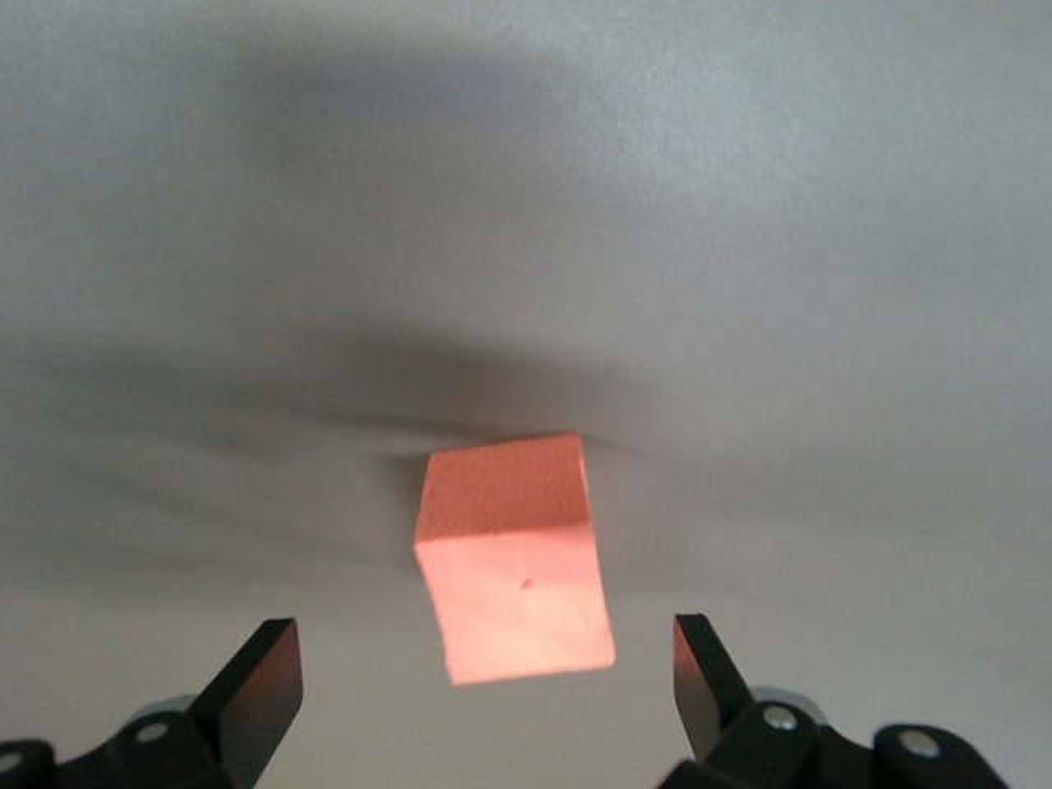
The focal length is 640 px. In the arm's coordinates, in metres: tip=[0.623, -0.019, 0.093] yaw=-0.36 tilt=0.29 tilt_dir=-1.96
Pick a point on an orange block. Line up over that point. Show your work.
Orange block: at (505, 535)
Spot straight below the gripper: (497, 513)
Error right in the image ~ 0.003 m
Error up in the image ~ -0.002 m
Image right, in the arm's axes = (cos(yaw), sin(yaw)) = (cos(-0.36), sin(-0.36)) = (0.936, -0.352)
Image up, in the arm's axes = (-sin(yaw), cos(yaw)) = (0.352, 0.936)
Move = error right * image right + error up * image up = 0.003 * (0.936, -0.352) + (-0.002) * (0.352, 0.936) = (0.002, -0.003) m
New position = tip + move = (0.623, -0.019) + (0.002, -0.003) = (0.625, -0.022) m
Distance to move = sqrt(0.002**2 + (-0.003)**2) = 0.004 m
Lined up already (within 0.02 m)? 0.004 < 0.02, so yes
